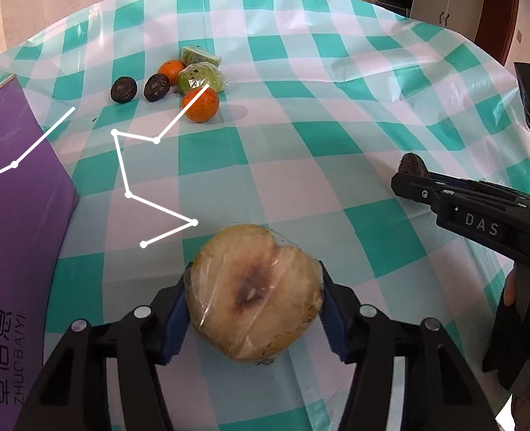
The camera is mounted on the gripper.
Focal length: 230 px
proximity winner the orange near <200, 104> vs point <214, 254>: point <214, 254>
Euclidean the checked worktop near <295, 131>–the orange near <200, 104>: 0.095 metres
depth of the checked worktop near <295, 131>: 0.216 metres
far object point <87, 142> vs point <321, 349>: point <87, 142>
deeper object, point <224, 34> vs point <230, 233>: point <224, 34>
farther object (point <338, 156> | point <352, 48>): point <352, 48>
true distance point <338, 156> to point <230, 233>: 0.139 metres
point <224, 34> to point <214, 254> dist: 0.359 metres
